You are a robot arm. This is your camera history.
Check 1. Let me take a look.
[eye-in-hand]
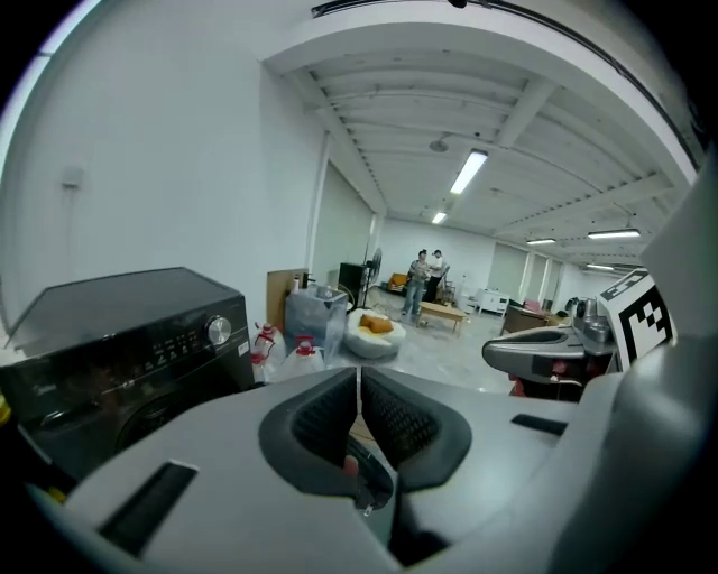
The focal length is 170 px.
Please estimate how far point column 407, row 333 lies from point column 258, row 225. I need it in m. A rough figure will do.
3.0 m.
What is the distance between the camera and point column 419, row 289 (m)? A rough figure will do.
4.0 m.
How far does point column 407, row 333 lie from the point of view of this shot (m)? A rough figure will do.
3.1 m.
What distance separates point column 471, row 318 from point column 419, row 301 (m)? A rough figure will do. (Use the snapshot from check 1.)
2.0 m.
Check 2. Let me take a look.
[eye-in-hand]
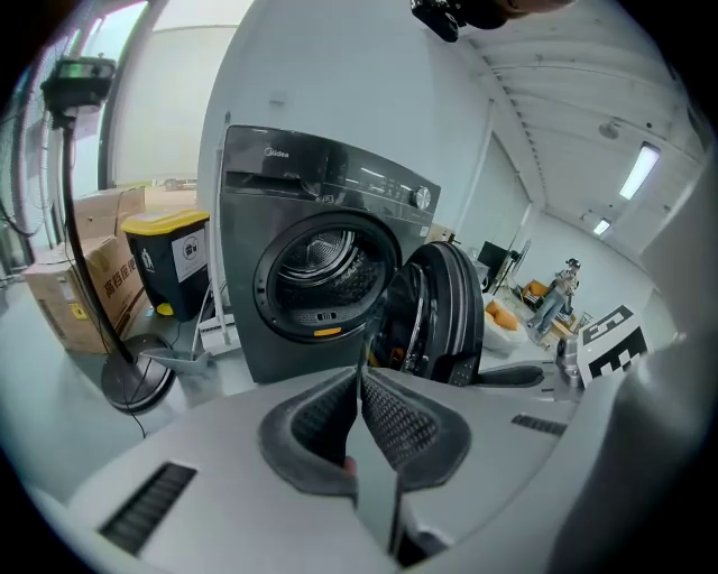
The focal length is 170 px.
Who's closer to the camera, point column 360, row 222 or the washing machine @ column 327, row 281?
Point column 360, row 222.
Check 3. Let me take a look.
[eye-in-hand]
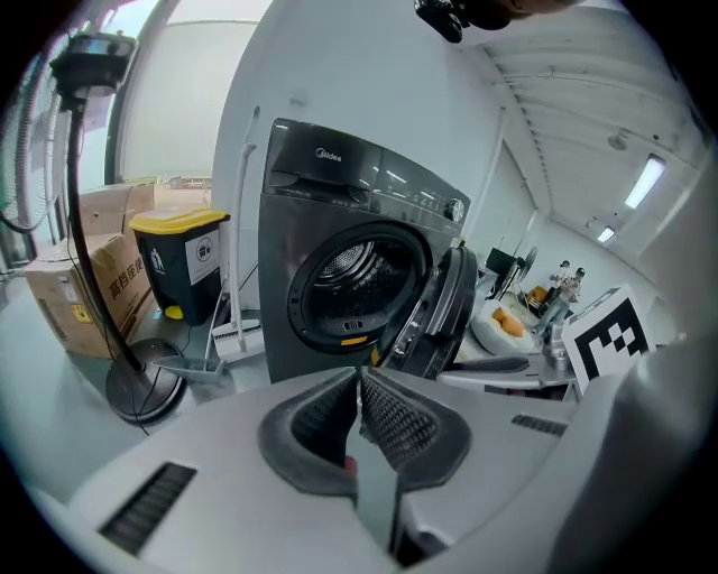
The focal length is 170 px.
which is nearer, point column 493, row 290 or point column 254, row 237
Point column 254, row 237.
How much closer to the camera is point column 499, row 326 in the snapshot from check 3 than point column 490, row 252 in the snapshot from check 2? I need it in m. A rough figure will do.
0.6 m.
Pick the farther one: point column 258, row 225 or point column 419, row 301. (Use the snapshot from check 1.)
Point column 419, row 301.
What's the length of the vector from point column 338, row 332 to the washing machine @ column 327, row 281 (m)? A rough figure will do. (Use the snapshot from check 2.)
0.2 m.
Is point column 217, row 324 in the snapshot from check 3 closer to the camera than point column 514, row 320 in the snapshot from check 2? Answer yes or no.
Yes.
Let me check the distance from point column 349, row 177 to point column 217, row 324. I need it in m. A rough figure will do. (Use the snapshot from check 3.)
0.9 m.
